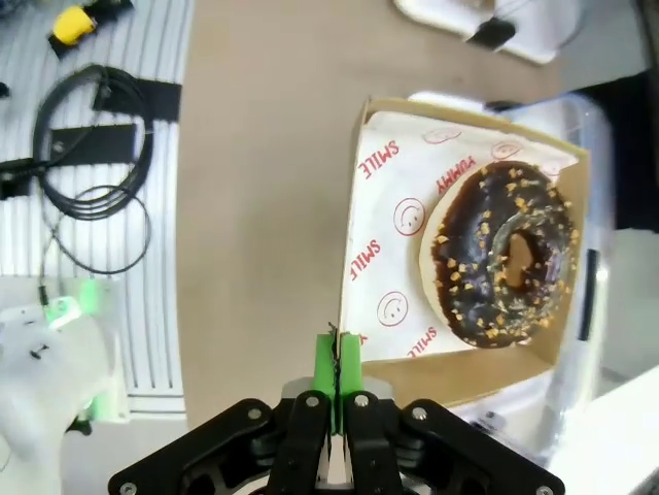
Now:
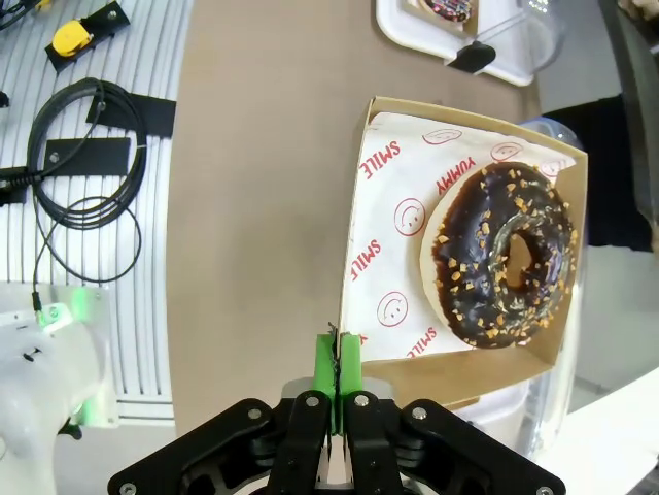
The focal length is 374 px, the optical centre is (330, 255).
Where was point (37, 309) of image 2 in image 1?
[44, 304]
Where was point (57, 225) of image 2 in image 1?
[64, 216]
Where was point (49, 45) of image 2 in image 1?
[51, 34]
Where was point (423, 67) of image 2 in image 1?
[441, 44]
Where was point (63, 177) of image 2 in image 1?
[68, 167]
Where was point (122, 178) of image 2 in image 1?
[129, 166]
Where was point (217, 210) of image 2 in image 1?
[228, 196]
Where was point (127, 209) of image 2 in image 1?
[135, 198]
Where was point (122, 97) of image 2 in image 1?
[127, 82]
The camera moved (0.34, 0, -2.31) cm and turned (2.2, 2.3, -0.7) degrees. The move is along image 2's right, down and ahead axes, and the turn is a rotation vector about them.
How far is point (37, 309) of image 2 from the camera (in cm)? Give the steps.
In image 1: (44, 304)
Lens distortion: too large to triangulate
Estimated depth: about 42.3 cm
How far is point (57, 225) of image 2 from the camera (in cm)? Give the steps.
In image 1: (64, 216)
Lens distortion: too large to triangulate
Estimated depth: about 47.4 cm
